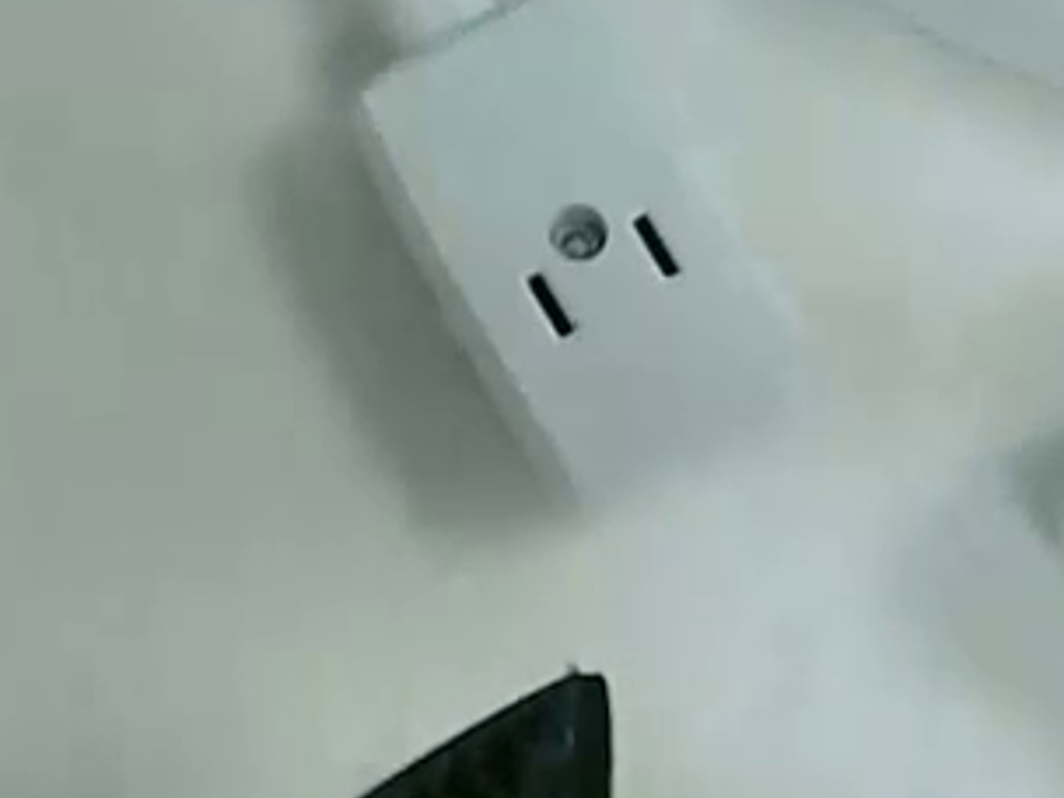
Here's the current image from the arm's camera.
Need the outlet socket's length. (in inches) Format: JSON Answer: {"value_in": 2.0}
The outlet socket: how wide, in inches? Format: JSON Answer: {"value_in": 1.1}
